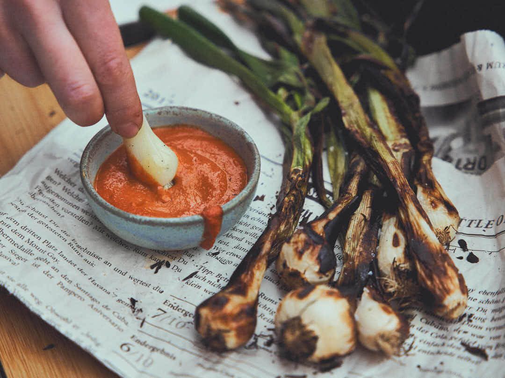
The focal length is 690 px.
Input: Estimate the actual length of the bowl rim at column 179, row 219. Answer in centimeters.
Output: 11 cm
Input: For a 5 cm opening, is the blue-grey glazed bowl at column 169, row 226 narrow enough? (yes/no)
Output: no
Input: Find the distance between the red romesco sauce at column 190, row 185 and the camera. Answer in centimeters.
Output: 44 cm
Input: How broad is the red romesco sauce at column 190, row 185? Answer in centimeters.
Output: 10 cm
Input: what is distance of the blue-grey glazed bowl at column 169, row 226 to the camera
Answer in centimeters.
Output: 40 cm
